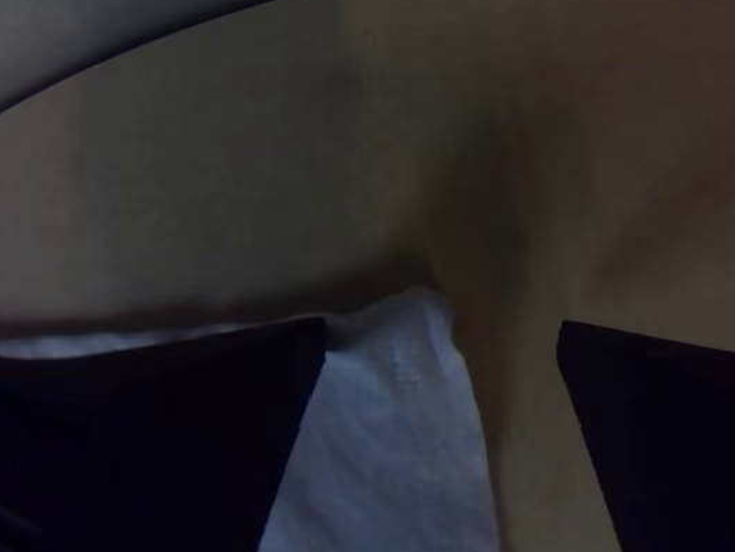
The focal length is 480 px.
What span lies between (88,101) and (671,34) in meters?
0.210

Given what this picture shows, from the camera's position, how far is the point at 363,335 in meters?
0.123

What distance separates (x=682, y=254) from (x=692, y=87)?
55mm

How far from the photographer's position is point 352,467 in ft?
0.417

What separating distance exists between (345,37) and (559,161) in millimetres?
76

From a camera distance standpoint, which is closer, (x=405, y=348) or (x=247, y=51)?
(x=405, y=348)

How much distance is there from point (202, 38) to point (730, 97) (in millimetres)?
182

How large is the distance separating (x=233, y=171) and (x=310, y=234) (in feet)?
0.105

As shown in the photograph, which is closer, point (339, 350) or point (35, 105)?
point (339, 350)

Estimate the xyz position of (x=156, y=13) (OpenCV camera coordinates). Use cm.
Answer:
(-8.5, -9.5, 15.2)

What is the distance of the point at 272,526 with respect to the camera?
0.429 ft

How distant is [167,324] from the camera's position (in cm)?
14.1

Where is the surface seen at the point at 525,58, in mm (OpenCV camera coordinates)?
(46, -65, 128)

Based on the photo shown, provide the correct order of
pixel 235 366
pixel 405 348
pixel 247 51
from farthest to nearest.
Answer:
pixel 247 51 → pixel 405 348 → pixel 235 366

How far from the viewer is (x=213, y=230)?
0.459ft

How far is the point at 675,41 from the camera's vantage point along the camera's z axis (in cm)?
12.0

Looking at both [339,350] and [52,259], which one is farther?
[52,259]

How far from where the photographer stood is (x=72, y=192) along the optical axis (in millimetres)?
150

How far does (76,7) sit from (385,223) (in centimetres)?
14.6

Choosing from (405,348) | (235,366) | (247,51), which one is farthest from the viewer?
(247,51)

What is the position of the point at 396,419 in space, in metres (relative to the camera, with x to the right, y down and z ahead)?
(0.007, 0.038, 0.125)

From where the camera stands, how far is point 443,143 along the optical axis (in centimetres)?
13.1

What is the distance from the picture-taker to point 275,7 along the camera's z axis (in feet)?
0.468
